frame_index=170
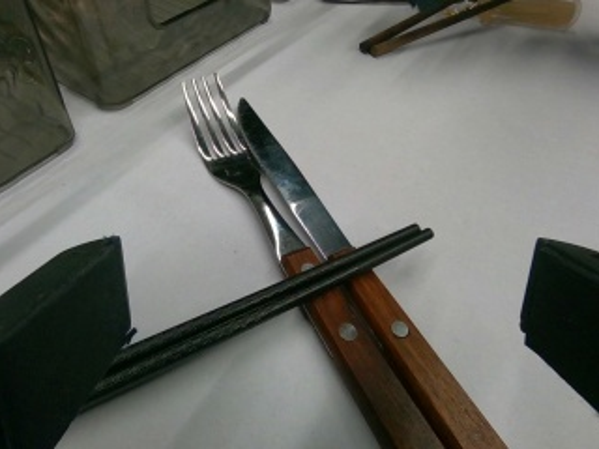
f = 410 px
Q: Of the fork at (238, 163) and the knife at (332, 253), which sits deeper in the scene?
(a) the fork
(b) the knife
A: a
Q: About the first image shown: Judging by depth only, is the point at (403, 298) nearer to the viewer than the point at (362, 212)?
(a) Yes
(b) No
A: a
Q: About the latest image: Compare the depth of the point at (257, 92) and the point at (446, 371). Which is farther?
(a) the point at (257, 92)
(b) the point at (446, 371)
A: a
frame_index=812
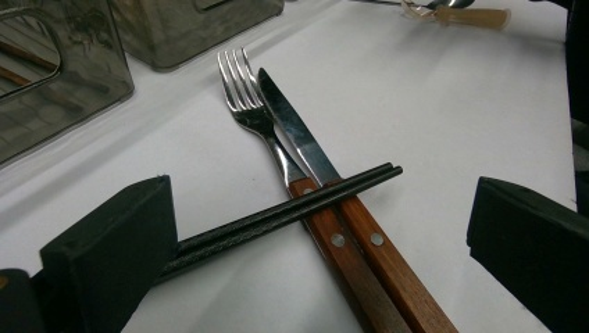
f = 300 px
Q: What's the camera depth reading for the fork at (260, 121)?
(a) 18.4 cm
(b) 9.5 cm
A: a
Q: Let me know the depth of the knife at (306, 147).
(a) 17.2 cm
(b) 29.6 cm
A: a
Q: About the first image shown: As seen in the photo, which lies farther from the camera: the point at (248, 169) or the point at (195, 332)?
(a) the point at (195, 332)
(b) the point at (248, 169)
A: b
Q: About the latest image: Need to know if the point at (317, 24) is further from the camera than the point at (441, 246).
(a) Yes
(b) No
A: a
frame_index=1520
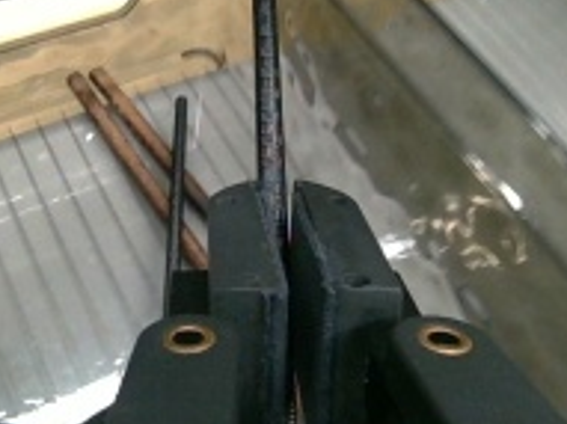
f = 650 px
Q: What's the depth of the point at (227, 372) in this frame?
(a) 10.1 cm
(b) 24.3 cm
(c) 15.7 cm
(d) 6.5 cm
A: d
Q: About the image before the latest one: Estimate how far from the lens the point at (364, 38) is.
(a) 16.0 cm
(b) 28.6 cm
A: b
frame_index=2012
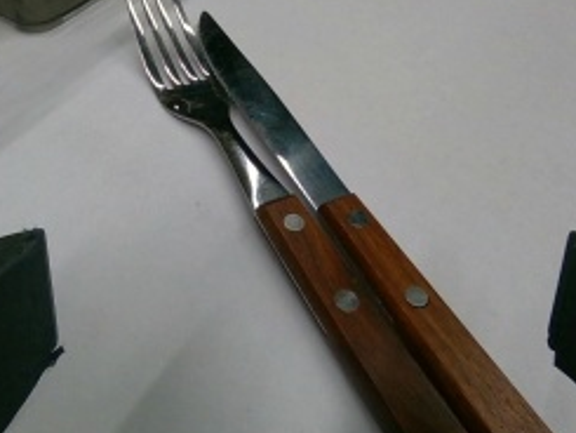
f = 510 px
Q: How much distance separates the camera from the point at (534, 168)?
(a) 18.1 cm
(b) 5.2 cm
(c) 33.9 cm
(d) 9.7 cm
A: a
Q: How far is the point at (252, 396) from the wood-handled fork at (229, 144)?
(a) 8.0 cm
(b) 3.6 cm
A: a
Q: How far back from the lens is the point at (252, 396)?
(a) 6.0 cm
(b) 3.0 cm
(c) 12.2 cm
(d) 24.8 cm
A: c
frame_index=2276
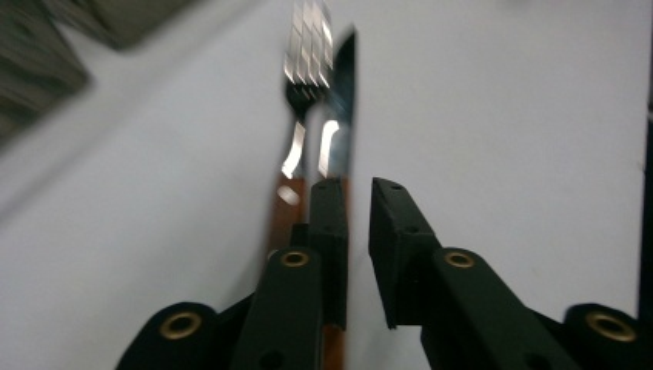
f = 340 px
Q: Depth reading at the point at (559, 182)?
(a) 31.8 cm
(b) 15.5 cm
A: b
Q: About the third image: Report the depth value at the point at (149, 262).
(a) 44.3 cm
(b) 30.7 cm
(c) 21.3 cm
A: c
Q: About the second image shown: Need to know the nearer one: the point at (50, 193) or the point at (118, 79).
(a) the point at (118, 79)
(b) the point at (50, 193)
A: b
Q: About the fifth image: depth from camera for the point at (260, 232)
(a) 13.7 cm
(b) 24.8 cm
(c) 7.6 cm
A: a
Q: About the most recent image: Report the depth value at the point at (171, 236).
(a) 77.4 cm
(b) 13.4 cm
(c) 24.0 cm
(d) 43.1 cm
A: b
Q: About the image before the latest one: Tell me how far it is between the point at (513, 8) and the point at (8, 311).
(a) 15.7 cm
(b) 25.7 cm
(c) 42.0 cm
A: b
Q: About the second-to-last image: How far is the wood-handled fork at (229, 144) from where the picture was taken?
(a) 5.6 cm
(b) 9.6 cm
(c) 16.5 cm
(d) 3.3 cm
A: c
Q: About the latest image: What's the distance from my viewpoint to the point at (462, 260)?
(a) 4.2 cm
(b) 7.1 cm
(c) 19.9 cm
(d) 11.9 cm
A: b
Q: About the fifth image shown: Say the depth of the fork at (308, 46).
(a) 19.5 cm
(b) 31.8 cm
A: a
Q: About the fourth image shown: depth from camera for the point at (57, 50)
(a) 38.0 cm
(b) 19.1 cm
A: b
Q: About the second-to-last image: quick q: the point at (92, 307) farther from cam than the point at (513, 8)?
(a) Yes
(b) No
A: b
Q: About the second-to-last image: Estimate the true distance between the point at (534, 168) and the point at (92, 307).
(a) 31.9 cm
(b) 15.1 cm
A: b
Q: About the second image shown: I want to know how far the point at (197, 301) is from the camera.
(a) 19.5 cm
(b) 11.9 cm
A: b
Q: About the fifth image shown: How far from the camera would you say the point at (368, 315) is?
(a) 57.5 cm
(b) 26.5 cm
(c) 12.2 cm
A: c
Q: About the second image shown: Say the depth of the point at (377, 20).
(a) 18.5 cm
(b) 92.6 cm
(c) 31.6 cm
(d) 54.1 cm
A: c
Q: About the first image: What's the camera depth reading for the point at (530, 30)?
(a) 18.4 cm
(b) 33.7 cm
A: b
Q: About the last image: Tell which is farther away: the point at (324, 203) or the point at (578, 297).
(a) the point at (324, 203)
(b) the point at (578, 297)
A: b
